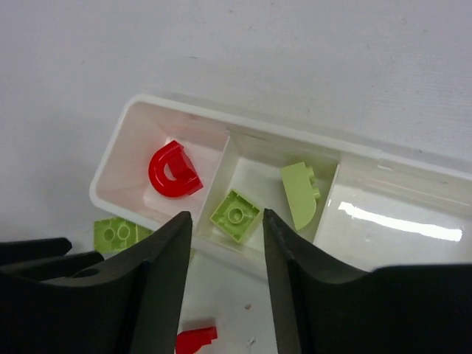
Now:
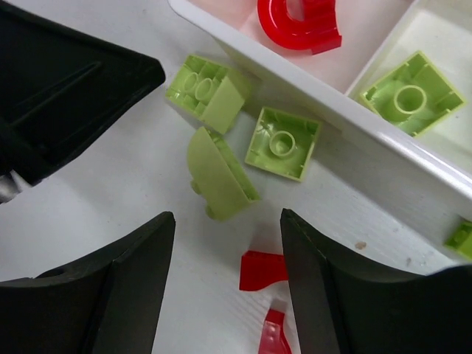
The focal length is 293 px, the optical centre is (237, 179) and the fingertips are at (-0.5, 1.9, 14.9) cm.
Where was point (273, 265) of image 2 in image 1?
[196, 337]
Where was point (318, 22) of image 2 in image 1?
[187, 178]
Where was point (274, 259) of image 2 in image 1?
[196, 333]
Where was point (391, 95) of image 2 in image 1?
[227, 213]
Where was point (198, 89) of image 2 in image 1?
[119, 234]
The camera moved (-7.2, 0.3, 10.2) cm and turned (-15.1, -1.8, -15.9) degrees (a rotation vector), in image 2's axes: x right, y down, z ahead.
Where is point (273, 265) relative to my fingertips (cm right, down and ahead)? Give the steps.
Match in image 1: (196, 337)
Lens distortion: small
Without the rotation = (196, 337) rotated by (15.1, 1.8, 15.9) degrees = (181, 234)
Parallax in x = 181 - 273 = -92 px
Pixels from centre = 181 - 237 = -56 px
Depth = (focal length · move right - pixels from centre · move ahead) / parallax = (293 · (-7.2) - (-56) · 10.2) / (-92) = (-2109.6 - (-571.2)) / (-92) = -1538.4 / (-92) = 16.7 cm
Right of the camera = (x - centre x) · depth / focal length = (273 - 237) · 16.7 / 293 = 2.1 cm
Down from the camera = (y - centre y) · depth / focal length = (265 - 179) · 16.7 / 293 = 4.9 cm
Offset = (right, down, depth) - fingertips = (2.1, 4.9, 16.7) - (-0.5, 1.9, 14.9) = (2.6, 3.0, 1.8) cm
Between the fingers? no
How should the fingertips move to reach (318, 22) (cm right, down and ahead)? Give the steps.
Match in image 1: (187, 178)
Lens distortion: small
Without the rotation = (187, 178) rotated by (15.1, 1.8, 15.9) degrees = (208, 87)
Parallax in x = 208 - 318 = -110 px
Pixels from centre = 208 - 237 = -29 px
Depth = (focal length · move right - pixels from centre · move ahead) / parallax = (293 · (-7.2) - (-29) · 10.2) / (-110) = (-2109.6 - (-295.8)) / (-110) = -1813.8 / (-110) = 16.5 cm
Right of the camera = (x - centre x) · depth / focal length = (318 - 237) · 16.5 / 293 = 4.6 cm
Down from the camera = (y - centre y) · depth / focal length = (22 - 179) · 16.5 / 293 = -8.8 cm
Offset = (right, down, depth) - fingertips = (4.6, -8.8, 16.5) - (-0.5, 1.9, 14.9) = (5.1, -10.7, 1.6) cm
Between the fingers? no
